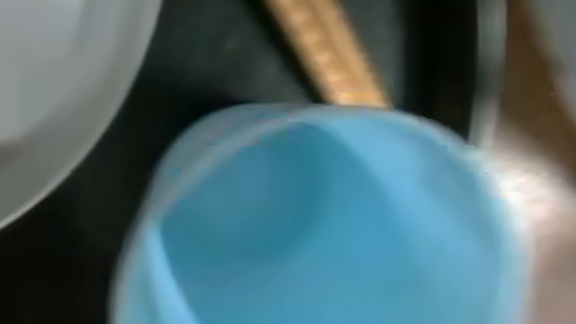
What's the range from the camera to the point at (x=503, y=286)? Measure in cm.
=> I'd estimate 11.7 cm.
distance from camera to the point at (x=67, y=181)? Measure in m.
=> Roughly 0.167 m.
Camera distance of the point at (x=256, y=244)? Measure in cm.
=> Roughly 18.4 cm from the viewpoint.
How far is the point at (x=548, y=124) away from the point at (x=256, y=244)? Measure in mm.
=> About 121 mm apart.
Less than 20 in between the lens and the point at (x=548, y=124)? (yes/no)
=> yes
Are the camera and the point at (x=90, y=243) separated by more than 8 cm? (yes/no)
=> yes
